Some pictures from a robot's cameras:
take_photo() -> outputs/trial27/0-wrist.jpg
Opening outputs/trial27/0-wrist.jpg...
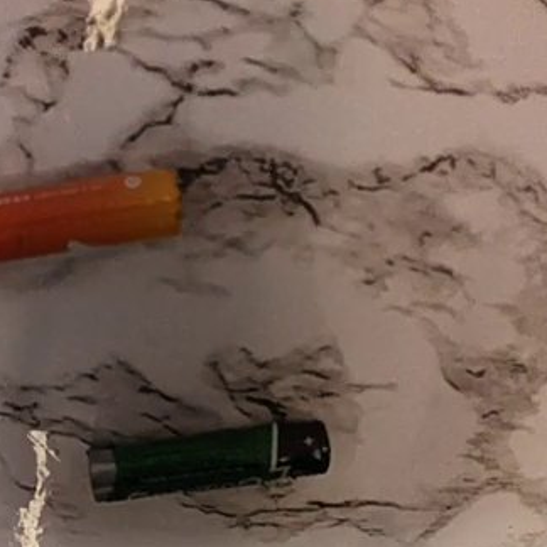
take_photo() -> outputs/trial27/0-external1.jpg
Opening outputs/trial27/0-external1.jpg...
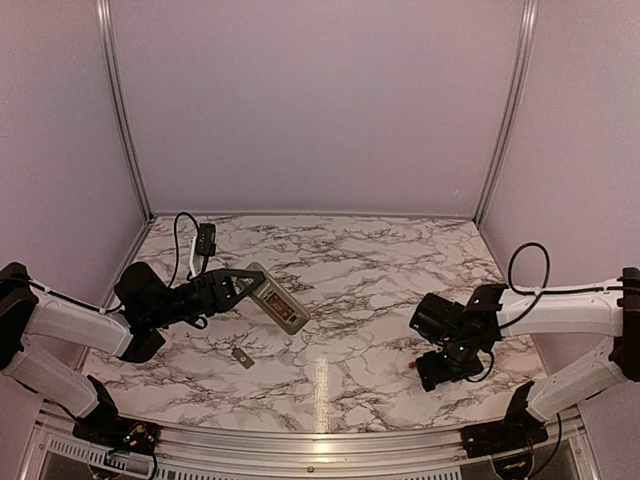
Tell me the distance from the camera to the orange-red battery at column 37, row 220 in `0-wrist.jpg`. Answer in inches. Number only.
3.1
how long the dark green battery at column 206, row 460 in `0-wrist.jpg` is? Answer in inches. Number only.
1.6
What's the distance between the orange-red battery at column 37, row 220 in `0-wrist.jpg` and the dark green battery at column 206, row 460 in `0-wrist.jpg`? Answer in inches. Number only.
1.9
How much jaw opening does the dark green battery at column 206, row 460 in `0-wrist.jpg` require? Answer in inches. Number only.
0.4
